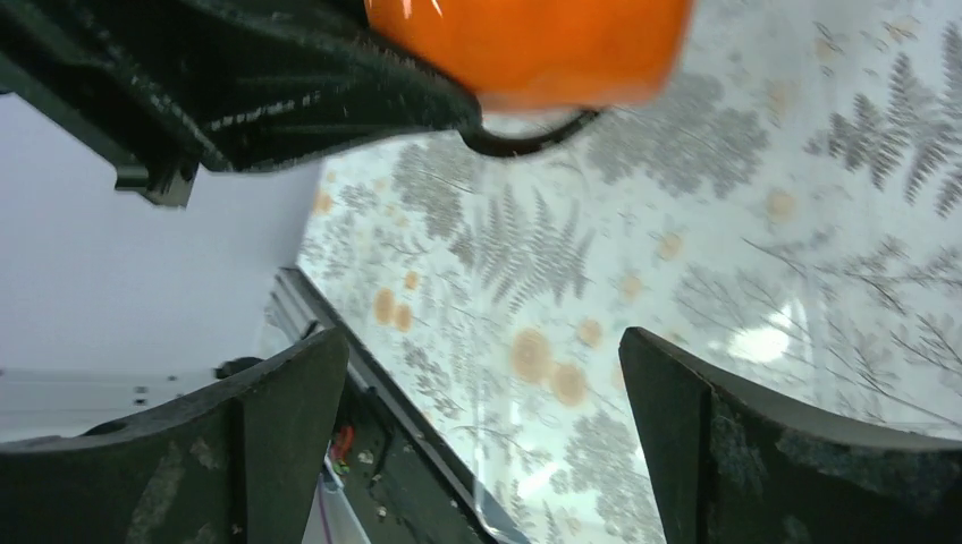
remaining fingertip advance to the orange mug in centimetres?
Answer:
4.6
How far do I need to slide sideways to line up with the orange mug in centimetres?
Answer:
1.5 to the right
